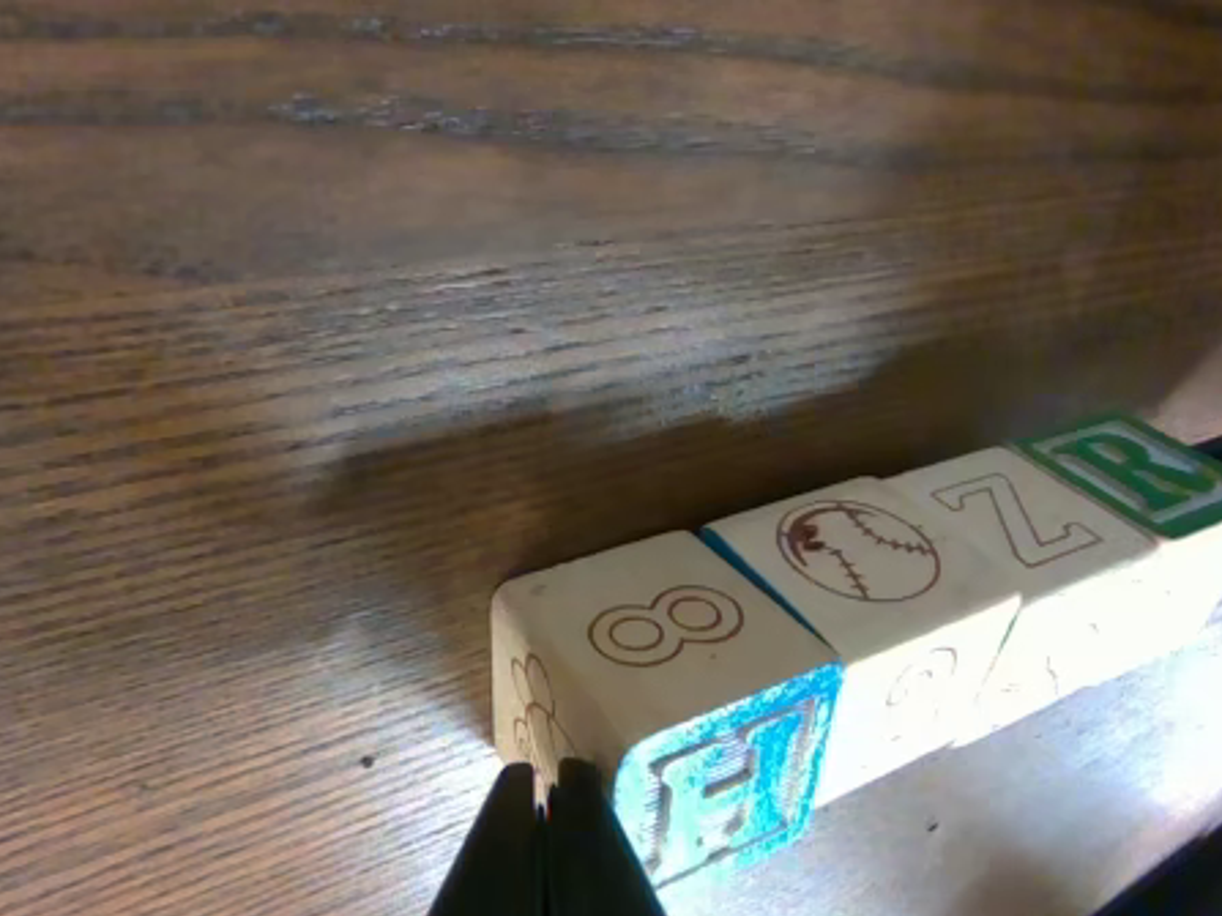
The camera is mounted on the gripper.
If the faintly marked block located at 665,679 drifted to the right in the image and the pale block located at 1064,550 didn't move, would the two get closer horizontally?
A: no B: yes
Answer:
B
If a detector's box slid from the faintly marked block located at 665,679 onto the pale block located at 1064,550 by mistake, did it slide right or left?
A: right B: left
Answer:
A
